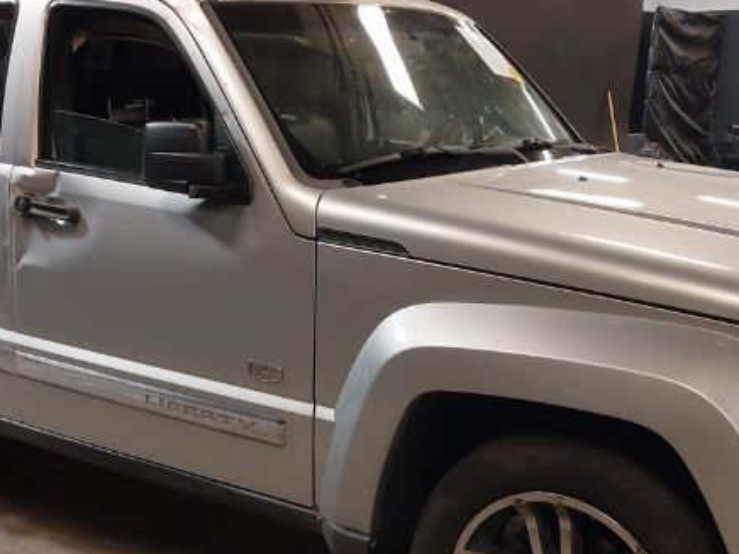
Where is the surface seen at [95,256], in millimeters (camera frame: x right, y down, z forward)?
(-839, -61, 3300)

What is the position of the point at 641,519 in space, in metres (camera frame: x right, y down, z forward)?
(0.61, 0.54, 2.38)

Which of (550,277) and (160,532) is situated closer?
(550,277)

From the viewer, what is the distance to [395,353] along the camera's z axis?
8.67 ft

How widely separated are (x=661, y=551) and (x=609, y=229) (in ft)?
2.54

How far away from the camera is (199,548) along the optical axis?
12.8 feet

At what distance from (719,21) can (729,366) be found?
59.1 feet

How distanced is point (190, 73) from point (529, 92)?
145 centimetres

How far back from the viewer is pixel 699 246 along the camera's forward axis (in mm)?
2535

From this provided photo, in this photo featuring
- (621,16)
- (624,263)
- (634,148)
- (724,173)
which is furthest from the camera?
(621,16)

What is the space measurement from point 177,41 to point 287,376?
3.46 feet

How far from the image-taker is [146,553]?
3860 millimetres

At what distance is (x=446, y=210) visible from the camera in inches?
108

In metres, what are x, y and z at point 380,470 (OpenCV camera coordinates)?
(0.03, 0.50, 2.74)

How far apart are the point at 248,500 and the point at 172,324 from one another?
56 centimetres

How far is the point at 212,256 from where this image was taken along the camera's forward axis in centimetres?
304

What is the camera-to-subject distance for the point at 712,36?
18.8 m

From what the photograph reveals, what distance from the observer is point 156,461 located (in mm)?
3320

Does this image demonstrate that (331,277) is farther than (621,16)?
No

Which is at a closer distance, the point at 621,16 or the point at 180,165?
the point at 180,165

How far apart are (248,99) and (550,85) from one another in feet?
27.5

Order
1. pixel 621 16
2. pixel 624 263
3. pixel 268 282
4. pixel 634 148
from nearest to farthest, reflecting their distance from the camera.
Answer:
pixel 624 263
pixel 268 282
pixel 634 148
pixel 621 16

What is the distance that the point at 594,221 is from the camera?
2693 millimetres
